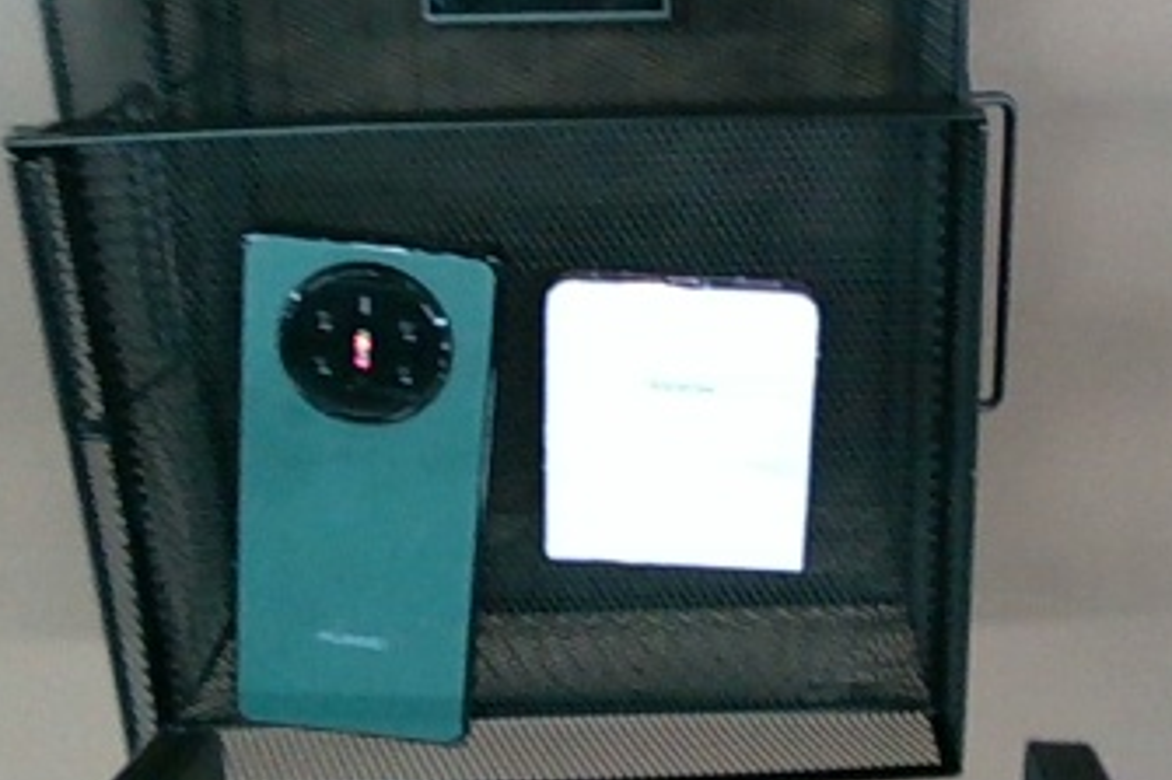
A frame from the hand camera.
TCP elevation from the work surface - 35.0 cm
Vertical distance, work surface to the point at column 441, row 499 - 13.9 cm
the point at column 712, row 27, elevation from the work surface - 0.0 cm
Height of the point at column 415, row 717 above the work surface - 14.1 cm
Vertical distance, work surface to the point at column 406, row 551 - 13.9 cm
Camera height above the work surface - 48.8 cm
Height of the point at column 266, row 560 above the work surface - 13.6 cm
